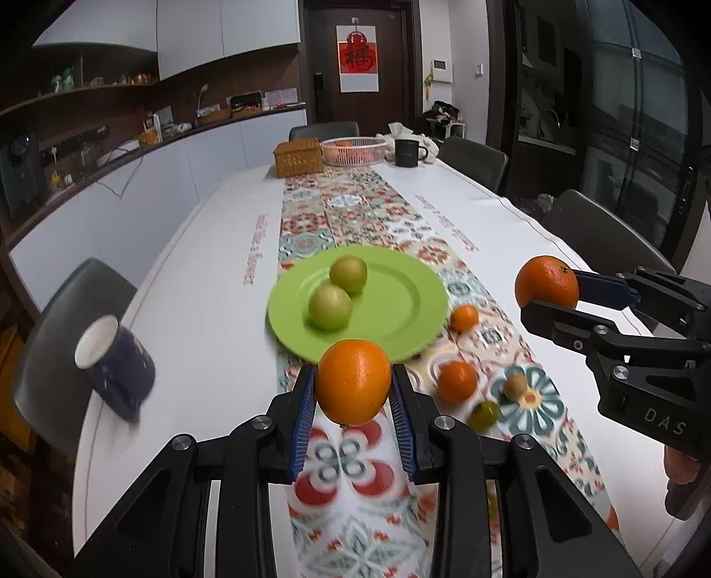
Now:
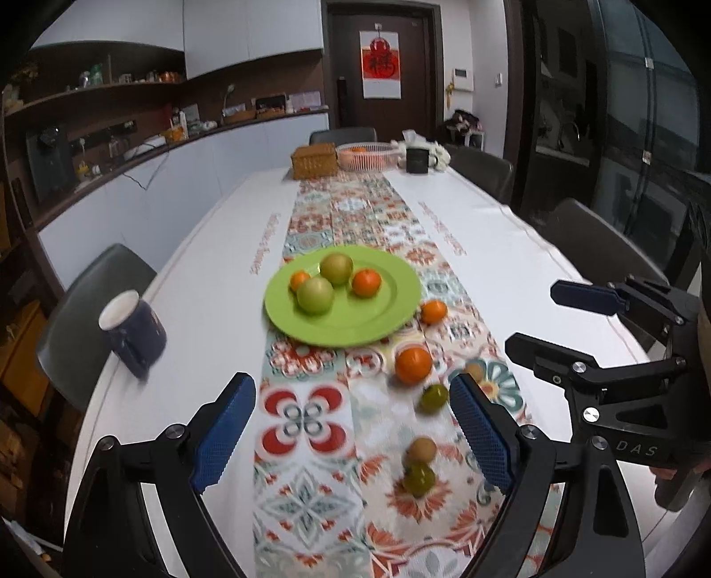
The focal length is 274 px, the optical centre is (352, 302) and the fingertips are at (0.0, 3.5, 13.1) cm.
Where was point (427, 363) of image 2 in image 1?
[473, 378]
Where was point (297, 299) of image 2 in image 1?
[308, 313]
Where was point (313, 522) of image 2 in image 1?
[374, 573]
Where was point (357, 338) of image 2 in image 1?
[386, 355]
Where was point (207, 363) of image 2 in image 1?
[208, 398]
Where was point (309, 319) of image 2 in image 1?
[324, 336]
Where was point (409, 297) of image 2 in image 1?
[436, 303]
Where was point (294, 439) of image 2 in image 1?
[333, 485]
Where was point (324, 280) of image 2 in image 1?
[338, 289]
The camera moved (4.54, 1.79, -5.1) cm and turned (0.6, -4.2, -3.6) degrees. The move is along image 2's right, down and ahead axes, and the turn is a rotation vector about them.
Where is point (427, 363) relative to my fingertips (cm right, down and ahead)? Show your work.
Match in image 1: (473, 378)
Lens distortion: too large to triangulate
Depth by eye ≈ 26.5 cm
Right of the camera ≈ 7.6 cm
Down from the camera ≈ 6.2 cm
From the fingertips = (right, down, depth) − fingertips = (7.6, 6.2, 26.5) − (0.0, 3.5, 13.1) = (7.6, 2.7, 13.4) cm
If I closed now, would that point be between the fingertips? no
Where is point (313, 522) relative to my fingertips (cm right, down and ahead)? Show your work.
Match in image 1: (374, 573)
Lens distortion: too large to triangulate
Depth by eye ≈ 17.5 cm
Right of the camera ≈ -3.3 cm
Down from the camera ≈ 18.7 cm
From the fingertips = (right, down, depth) − fingertips = (-3.3, 18.7, 17.5) − (0.0, 3.5, 13.1) = (-3.3, 15.2, 4.4) cm
If I closed now, would that point be between the fingertips? no
